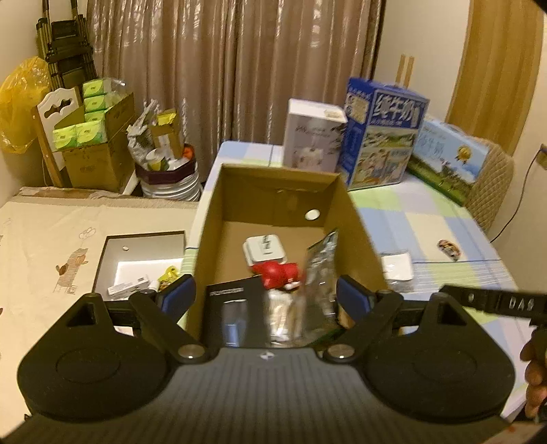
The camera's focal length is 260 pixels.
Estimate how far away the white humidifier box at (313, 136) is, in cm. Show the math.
True size ~ 13.5 cm
Edge pixels: (284, 132), (342, 140)
Apparent size = sqrt((342 - 284)**2 + (140 - 132)**2) = 59 px
Distance from the camera = focal length * true size / apparent size = 260 * 13.5 / 59 = 59.5 cm
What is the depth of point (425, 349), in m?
0.052
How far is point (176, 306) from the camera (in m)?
0.107
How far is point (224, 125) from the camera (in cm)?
156.4
